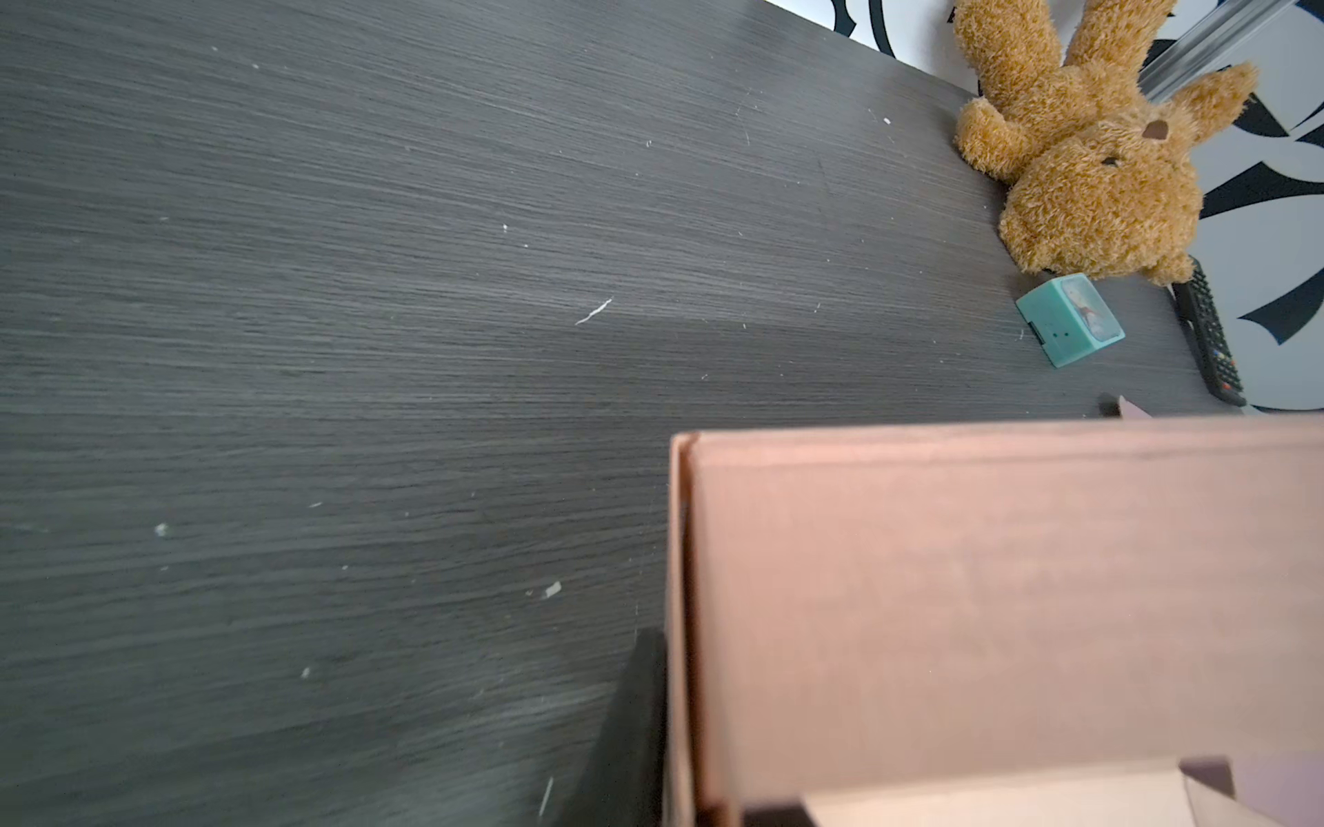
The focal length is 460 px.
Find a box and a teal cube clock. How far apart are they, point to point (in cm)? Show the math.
Box: at (967, 607), depth ≈ 5.8 cm
Teal cube clock: at (1073, 322), depth ≈ 35.2 cm
Gap in the image plane ≈ 27.4 cm
Depth gap = 35.2 - 5.8 = 29.4 cm
Straight-line distance = √(gap in the image plane² + depth gap²) = √(27.4² + 29.4²) = 40.2 cm
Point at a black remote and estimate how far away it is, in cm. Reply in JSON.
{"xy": [1220, 377], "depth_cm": 46.3}
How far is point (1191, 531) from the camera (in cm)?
6.5
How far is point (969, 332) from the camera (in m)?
0.34
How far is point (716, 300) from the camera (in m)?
0.26
